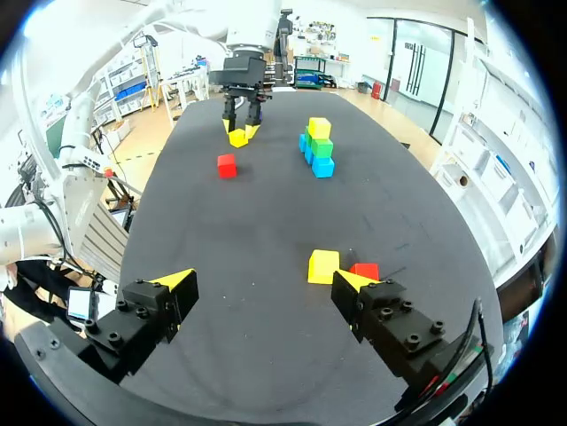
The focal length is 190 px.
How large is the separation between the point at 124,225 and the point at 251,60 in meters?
0.928

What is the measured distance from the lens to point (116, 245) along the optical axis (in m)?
0.470

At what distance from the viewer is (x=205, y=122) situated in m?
0.504

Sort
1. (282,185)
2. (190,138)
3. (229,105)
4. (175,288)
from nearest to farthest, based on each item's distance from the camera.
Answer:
(175,288), (282,185), (229,105), (190,138)

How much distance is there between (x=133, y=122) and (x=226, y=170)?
393.1cm

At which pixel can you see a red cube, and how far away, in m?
[363,271], 0.182 m

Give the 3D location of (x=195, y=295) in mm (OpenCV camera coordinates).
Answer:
(-46, 54, 98)

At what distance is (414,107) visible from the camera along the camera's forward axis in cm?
280.1

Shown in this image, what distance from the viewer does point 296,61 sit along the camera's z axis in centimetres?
304.6

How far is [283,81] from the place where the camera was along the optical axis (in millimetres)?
2268

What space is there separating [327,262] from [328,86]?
15.333ft

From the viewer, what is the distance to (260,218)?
0.887 feet

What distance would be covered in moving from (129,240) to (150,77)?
4.345 m

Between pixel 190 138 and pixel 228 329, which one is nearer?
pixel 228 329

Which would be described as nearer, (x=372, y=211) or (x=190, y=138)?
(x=372, y=211)

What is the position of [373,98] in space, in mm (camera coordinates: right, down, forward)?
(2450, -2618, 3473)

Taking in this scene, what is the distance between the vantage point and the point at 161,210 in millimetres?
280

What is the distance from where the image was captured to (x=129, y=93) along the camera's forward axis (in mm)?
2646
